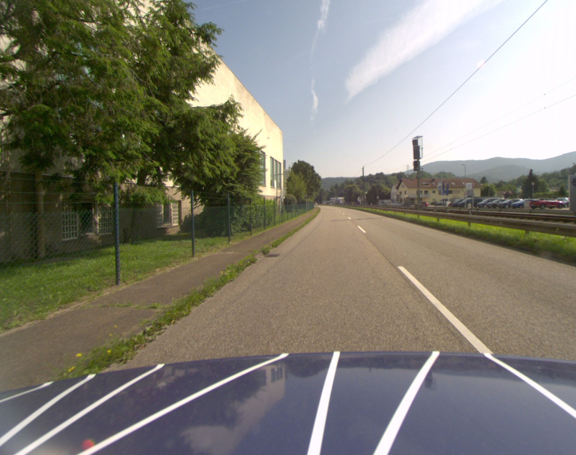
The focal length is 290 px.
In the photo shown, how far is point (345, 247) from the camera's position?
1041 centimetres

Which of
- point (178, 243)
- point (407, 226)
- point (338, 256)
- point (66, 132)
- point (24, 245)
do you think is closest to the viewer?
point (66, 132)

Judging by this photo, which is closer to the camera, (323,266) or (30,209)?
(323,266)

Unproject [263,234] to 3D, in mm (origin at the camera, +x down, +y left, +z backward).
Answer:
(319, 1121, -15729)

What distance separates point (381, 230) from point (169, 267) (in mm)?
10769

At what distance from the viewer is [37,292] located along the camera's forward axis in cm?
598

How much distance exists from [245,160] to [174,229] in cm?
615

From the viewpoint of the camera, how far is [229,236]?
11.2 metres

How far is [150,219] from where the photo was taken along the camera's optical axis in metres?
14.9

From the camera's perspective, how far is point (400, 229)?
15187mm

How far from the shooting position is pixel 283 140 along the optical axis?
44.4 m

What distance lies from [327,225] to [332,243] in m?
9.62

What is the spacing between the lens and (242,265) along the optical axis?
7.13 metres

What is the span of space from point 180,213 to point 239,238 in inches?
207

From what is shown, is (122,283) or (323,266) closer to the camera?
(122,283)

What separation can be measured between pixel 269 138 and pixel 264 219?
20.7m

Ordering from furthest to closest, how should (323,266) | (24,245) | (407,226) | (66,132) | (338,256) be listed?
(407,226) → (24,245) → (338,256) → (323,266) → (66,132)

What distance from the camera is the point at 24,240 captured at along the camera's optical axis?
960 cm

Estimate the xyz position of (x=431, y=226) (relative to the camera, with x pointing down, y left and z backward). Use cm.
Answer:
(-4, -791, -1502)

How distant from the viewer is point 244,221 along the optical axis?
1404 centimetres

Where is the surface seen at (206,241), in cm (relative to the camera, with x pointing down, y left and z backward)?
(54, 310, -1258)

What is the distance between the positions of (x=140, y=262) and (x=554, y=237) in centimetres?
1105

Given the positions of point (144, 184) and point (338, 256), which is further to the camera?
point (144, 184)
